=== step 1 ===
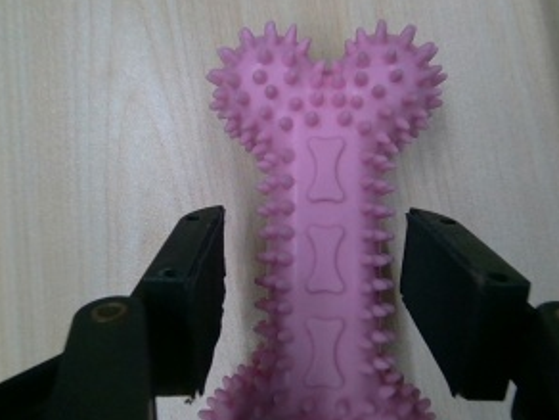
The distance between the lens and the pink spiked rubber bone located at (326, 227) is ten centimetres.
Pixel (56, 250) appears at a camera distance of thirteen centimetres.
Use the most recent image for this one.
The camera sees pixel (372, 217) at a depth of ten centimetres.
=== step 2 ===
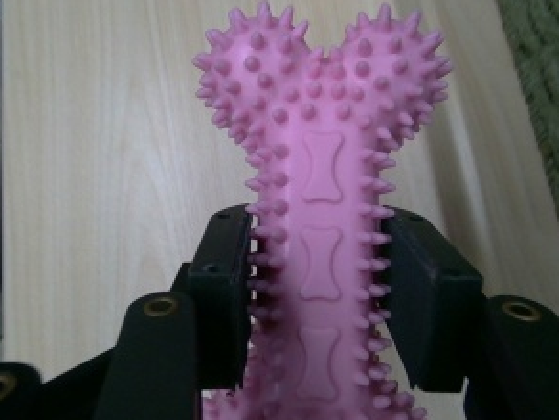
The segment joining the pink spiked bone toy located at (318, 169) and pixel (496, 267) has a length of twelve centimetres.
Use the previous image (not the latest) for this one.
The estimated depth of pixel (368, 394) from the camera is nine centimetres.
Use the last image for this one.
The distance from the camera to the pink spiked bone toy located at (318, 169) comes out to eight centimetres.
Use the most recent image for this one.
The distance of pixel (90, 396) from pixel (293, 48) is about seven centimetres.
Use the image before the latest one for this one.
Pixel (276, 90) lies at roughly ten centimetres from the camera.
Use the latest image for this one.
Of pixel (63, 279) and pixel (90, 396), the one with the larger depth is pixel (63, 279).
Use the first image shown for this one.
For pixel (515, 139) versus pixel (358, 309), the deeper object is pixel (515, 139).
